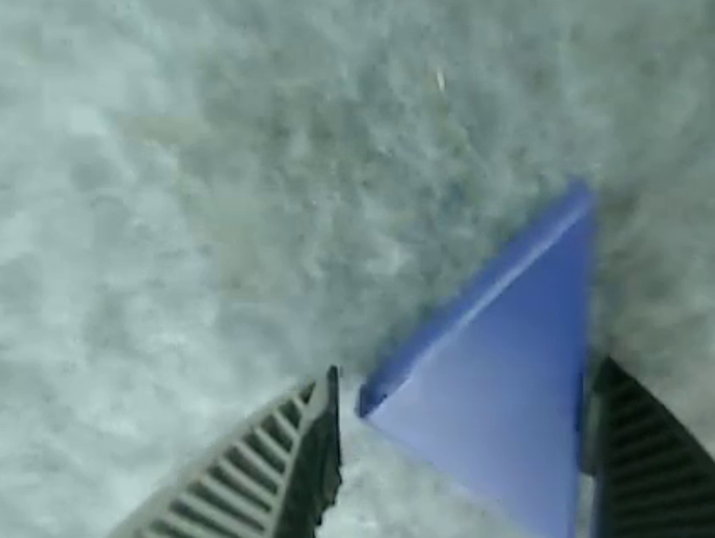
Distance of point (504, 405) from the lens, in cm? Approximately 11.5cm.
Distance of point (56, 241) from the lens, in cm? Approximately 11.9cm.
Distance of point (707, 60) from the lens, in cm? Approximately 10.6cm.
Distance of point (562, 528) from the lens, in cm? Approximately 12.3cm.
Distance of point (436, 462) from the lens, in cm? Approximately 11.9cm.
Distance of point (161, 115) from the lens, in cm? Approximately 11.3cm.
